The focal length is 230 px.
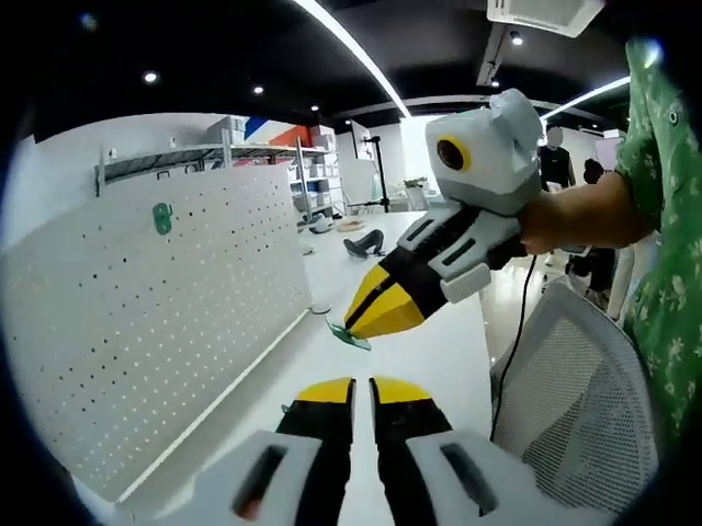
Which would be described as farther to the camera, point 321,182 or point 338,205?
point 338,205

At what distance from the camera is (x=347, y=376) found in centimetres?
36.4

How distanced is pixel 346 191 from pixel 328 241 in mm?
4554

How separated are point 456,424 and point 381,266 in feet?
0.820

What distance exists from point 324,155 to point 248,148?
2.255 m

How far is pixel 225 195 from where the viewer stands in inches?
13.33

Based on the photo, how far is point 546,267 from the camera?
84.33 inches

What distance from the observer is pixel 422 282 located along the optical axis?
0.136 m

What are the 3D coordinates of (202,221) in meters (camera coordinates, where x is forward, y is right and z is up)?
(0.300, -0.247, 0.074)

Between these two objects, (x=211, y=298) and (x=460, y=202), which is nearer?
(x=460, y=202)

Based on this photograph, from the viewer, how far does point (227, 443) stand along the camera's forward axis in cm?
22.9

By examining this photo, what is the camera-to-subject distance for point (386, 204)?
2.173 m

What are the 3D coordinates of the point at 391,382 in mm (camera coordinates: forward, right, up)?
(97, 15, -53)

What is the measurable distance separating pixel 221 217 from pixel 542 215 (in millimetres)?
425

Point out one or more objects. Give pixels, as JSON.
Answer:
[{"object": "perforated white pegboard", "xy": [143, 329]}]

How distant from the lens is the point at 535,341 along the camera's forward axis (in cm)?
24.1

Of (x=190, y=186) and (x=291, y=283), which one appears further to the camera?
(x=291, y=283)

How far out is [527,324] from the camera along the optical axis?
0.267m
